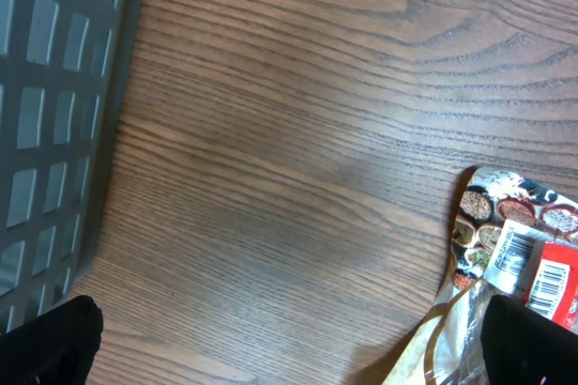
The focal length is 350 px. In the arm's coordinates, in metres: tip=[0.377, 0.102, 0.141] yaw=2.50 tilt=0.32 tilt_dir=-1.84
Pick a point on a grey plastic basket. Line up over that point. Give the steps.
Grey plastic basket: pixel (27, 49)
Going straight down, the gripper lands at: (309, 209)
Gap right in the image ≈ -0.105 m
Gap up in the image ≈ 0.082 m
Image right, in the arm's axes = (cos(yaw), sin(yaw)) = (cos(2.50), sin(2.50)) = (-0.801, 0.598)
Image up, in the arm's axes = (-sin(yaw), cos(yaw)) = (-0.598, -0.801)
Move = gap right * image right + gap up * image up = -0.105 * (-0.801, 0.598) + 0.082 * (-0.598, -0.801) = (0.035, -0.128) m
Target = tip + move = (0.377, 0.102) + (0.035, -0.128) = (0.412, -0.026) m
Length of the move = sqrt(0.035^2 + (-0.128)^2) = 0.133 m
Already lined up (within 0.02 m)? 0.133 >= 0.02, so no
